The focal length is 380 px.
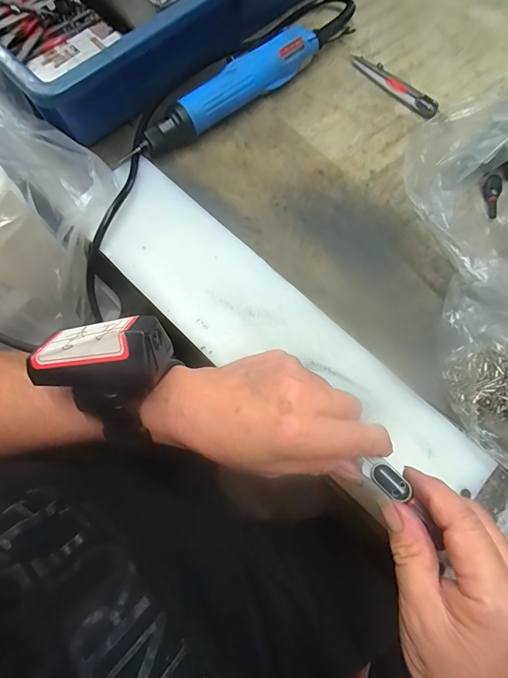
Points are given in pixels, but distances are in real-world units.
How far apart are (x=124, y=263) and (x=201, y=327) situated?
92 mm

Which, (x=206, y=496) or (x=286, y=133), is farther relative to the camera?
(x=286, y=133)

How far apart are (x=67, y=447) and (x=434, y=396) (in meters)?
0.267

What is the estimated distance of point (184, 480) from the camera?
1.028 ft

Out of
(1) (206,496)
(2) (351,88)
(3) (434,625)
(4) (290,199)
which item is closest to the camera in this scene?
(3) (434,625)

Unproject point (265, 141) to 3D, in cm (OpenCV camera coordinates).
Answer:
(1.1, -19.9, 37.9)

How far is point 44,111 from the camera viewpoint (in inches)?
12.22

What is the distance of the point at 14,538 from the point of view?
6.80 inches

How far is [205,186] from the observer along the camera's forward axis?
355 millimetres

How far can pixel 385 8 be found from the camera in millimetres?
425

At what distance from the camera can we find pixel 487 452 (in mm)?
293

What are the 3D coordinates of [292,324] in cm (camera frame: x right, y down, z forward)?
(3.2, -1.2, 31.6)

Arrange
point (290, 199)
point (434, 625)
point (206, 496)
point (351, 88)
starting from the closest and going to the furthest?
point (434, 625), point (206, 496), point (290, 199), point (351, 88)

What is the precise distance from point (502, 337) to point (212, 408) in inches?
9.27

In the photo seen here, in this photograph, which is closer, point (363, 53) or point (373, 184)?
point (373, 184)

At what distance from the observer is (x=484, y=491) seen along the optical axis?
0.290 metres

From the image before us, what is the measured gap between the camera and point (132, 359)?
0.618 feet

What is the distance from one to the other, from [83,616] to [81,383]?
106mm

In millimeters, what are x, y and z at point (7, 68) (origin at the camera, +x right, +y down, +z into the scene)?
(-193, -212, 293)

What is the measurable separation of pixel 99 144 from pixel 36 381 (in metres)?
0.278

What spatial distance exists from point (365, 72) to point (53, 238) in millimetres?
357

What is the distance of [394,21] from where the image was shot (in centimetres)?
42.1
